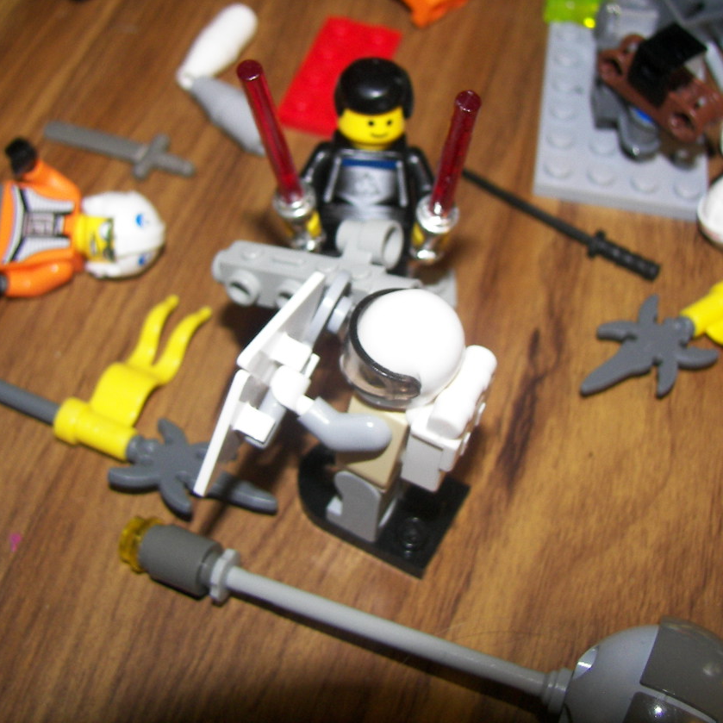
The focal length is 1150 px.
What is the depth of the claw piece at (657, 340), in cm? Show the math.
Edge pixels: (581, 392), (718, 352)
Actual size ≈ 2.4 cm
Size in pixels = √((718 − 581)² + (392 − 352)²) = 143 px
Distance = focal length × actual size ÷ size in pixels = 1150 × 2.4 ÷ 143 = 19.3 cm
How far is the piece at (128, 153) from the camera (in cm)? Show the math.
Edge pixels: (43, 129), (194, 169)
Actual size ≈ 3.0 cm
Size in pixels = √((194 − 43)² + (169 − 129)²) = 156 px
Distance = focal length × actual size ÷ size in pixels = 1150 × 3.0 ÷ 156 = 22.1 cm
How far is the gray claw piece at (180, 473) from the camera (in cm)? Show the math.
Edge pixels: (127, 448), (276, 511)
Actual size ≈ 2.5 cm
Size in pixels = √((276 − 127)² + (511 − 448)²) = 162 px
Distance = focal length × actual size ÷ size in pixels = 1150 × 2.5 ÷ 162 = 17.7 cm
